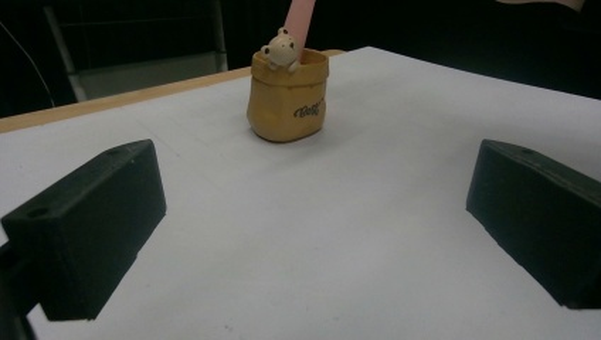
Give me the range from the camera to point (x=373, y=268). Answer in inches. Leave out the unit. 7.6
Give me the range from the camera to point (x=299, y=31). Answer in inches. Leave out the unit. 10.9
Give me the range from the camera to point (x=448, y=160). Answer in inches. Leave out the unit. 12.0
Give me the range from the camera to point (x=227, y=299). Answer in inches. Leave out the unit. 6.7
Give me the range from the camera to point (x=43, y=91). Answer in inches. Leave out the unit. 53.3
